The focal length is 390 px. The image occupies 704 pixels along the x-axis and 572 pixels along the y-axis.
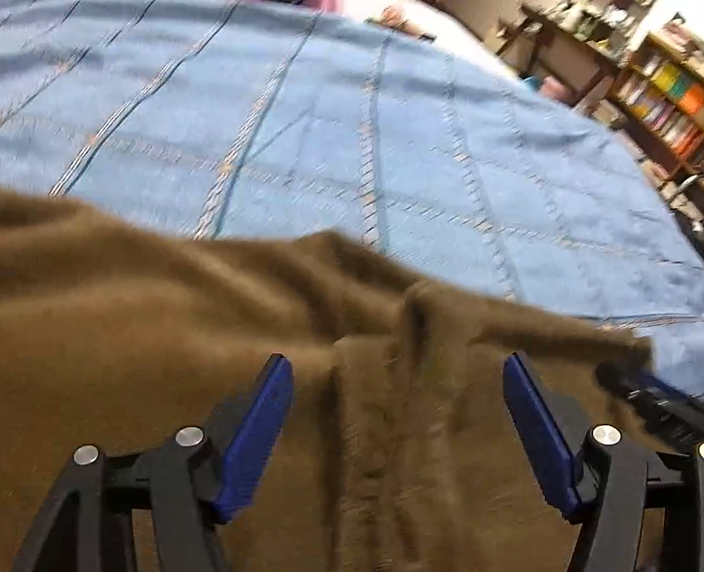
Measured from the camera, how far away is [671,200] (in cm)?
121.2

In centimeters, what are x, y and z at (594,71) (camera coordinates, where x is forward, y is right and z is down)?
(217.8, 182.2, -163.6)

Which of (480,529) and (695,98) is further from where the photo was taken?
(695,98)

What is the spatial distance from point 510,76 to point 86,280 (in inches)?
77.77

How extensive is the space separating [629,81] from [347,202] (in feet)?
9.12

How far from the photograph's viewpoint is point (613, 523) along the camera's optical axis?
0.150 feet

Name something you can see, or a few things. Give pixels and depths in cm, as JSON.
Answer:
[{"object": "pants", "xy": [90, 315], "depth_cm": 17.5}]

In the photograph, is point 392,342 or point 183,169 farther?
point 183,169

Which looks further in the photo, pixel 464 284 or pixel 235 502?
pixel 464 284

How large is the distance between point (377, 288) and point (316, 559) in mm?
162

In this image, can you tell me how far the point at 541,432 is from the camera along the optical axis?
0.261 feet

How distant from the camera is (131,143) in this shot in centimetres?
28.5

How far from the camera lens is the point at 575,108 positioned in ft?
7.44

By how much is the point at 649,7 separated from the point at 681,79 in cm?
85.3

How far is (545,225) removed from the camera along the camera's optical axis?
43.0 centimetres

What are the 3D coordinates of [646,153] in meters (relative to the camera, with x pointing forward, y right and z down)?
(1.851, 1.886, -0.841)

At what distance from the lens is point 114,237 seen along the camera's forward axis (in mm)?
200

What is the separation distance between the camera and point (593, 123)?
760 millimetres
